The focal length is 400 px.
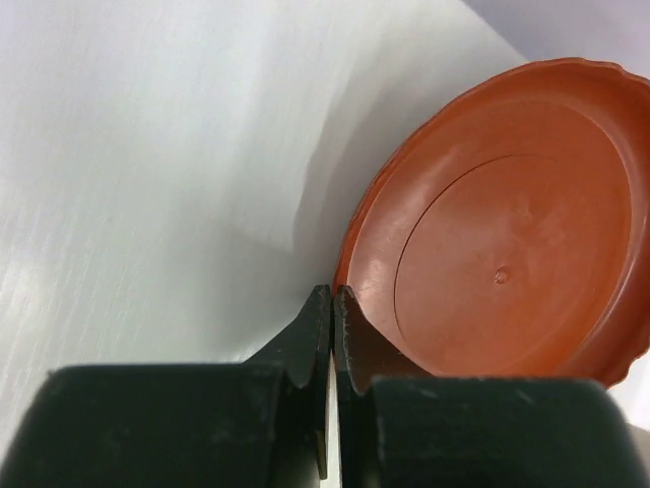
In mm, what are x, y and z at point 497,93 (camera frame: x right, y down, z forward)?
(61, -55, 144)

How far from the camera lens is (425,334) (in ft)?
0.56

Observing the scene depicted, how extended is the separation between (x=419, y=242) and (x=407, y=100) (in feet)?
0.18

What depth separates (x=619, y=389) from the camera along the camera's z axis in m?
0.34

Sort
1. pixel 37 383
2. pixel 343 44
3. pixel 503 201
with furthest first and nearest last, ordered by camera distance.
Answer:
pixel 503 201 → pixel 343 44 → pixel 37 383

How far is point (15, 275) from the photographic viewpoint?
9.8cm

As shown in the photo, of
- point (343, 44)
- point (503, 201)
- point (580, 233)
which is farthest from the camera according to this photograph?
point (580, 233)

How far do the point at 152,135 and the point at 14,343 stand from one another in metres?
0.06

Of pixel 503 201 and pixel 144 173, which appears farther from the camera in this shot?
pixel 503 201

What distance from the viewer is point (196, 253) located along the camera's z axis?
0.12 meters

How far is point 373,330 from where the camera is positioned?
100mm

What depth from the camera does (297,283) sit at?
0.14 meters

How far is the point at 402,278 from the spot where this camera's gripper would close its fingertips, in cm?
3.0

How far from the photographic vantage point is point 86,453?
0.097ft

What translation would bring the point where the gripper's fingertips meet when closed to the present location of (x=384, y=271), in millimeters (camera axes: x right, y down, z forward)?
(20, -9, 4)

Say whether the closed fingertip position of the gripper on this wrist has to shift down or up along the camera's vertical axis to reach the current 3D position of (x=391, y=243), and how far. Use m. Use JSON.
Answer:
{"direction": "up", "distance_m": 0.020}

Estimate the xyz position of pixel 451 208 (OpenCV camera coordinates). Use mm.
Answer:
(48, -14, 156)

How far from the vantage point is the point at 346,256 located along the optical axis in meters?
0.14

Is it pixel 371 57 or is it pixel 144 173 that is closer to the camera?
pixel 144 173

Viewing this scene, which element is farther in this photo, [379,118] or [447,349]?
[447,349]

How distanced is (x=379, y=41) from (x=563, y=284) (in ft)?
0.47

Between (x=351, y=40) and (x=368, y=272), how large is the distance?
81mm

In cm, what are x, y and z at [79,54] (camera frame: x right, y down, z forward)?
(-6.0, -4.6, 9.5)

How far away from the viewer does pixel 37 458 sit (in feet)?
0.10

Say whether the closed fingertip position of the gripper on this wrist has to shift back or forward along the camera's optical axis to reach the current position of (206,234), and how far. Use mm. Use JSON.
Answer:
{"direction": "back", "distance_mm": 29}

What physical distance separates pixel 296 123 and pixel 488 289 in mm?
112

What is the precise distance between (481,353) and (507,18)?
14.8 centimetres
